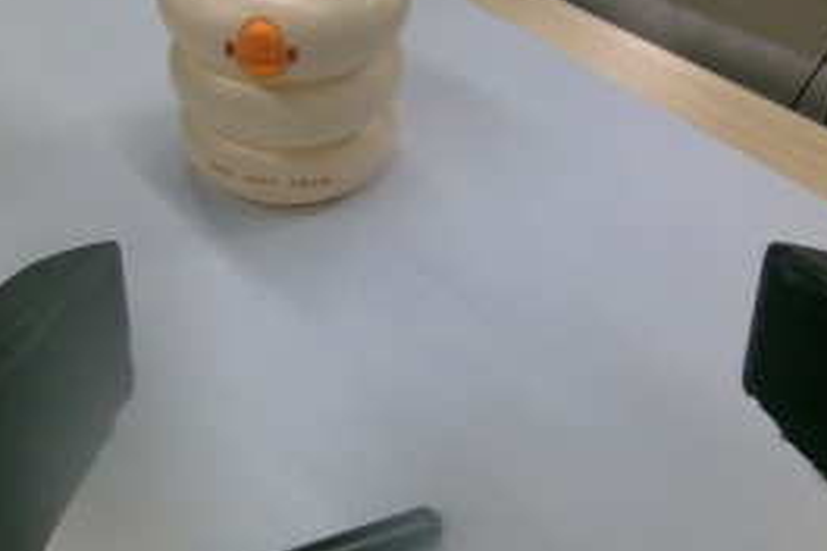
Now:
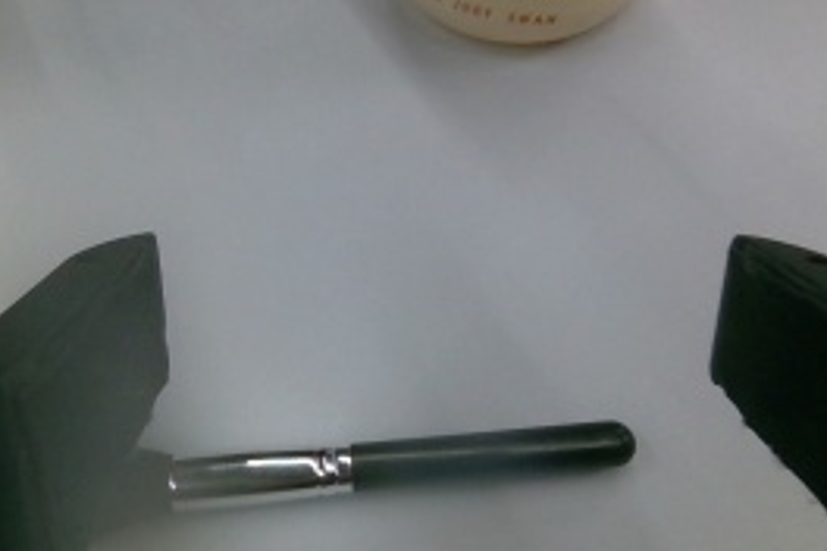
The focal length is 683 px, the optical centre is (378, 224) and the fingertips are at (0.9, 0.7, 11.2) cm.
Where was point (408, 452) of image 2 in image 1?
out of view
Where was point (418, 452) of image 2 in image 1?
out of view
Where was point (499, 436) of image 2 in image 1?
[327, 542]
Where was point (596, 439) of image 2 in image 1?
[408, 526]
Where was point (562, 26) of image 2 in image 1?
[337, 185]
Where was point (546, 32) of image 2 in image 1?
[325, 192]
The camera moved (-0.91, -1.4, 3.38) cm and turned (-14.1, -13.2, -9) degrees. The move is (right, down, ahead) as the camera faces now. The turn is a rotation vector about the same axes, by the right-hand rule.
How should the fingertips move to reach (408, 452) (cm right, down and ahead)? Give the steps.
Match in image 1: out of view, so can't triangulate
Depth ≈ 17.4 cm
Right of the camera = (x - centre x) × depth / focal length = (408 - 378) × 17.4 / 683 = 0.8 cm
Down from the camera = (y - centre y) × depth / focal length = (452 - 224) × 17.4 / 683 = 5.8 cm
From the fingertips = (right, down, depth) - fingertips = (0.8, 5.8, 17.4) - (0.9, 0.7, 11.2) = (-0.1, 5.1, 6.2) cm
Is that point where the fingertips would close? no
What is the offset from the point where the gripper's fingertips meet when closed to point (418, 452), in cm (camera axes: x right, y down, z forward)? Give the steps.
Match in image 1: out of view, so can't triangulate
Depth ≈ 17.4 cm
Right of the camera = (x - centre x) × depth / focal length = (418 - 378) × 17.4 / 683 = 1.0 cm
Down from the camera = (y - centre y) × depth / focal length = (452 - 224) × 17.4 / 683 = 5.8 cm
From the fingertips = (right, down, depth) - fingertips = (1.0, 5.8, 17.4) - (0.9, 0.7, 11.2) = (0.1, 5.1, 6.2) cm
Is that point where the fingertips would close? no
